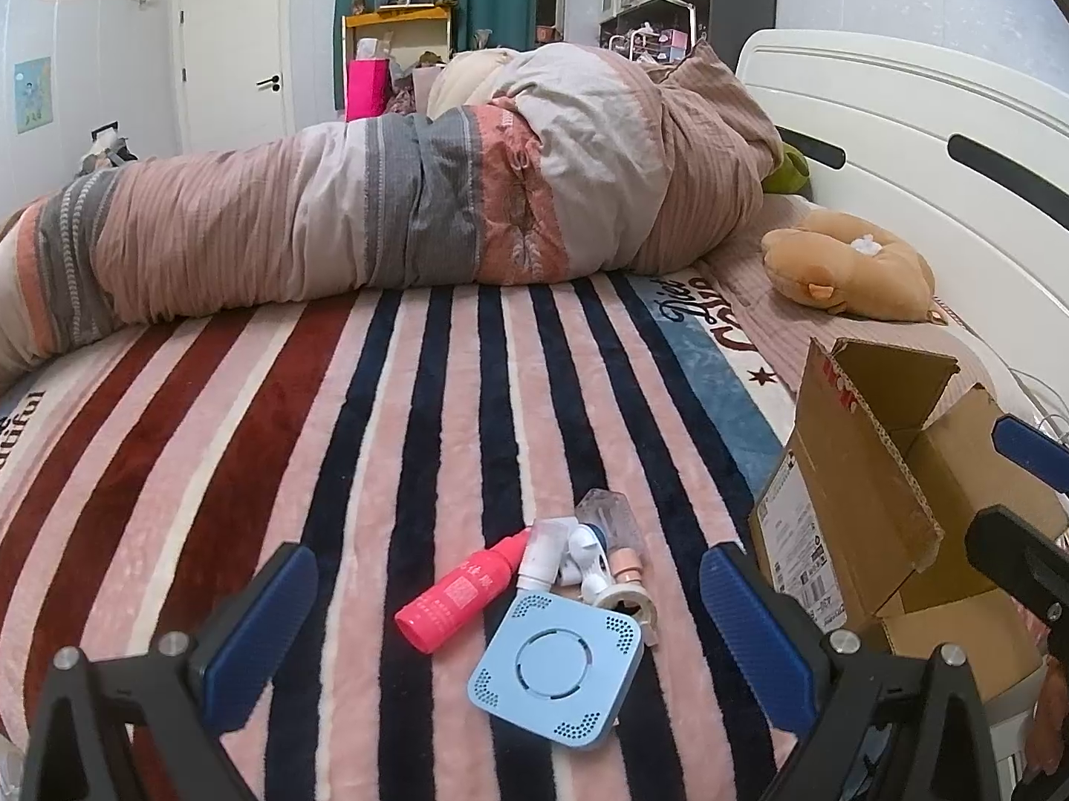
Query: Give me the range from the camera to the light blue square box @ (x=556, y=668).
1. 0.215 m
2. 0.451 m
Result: 1. 0.215 m
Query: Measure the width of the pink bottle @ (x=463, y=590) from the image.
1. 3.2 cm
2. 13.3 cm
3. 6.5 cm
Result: 1. 3.2 cm
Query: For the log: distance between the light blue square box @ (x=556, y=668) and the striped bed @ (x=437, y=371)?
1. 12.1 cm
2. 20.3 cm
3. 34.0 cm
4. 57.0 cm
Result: 3. 34.0 cm
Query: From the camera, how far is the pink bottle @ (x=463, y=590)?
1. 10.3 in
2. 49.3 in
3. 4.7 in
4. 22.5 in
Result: 1. 10.3 in
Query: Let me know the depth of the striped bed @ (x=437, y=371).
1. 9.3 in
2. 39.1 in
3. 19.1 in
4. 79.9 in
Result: 3. 19.1 in
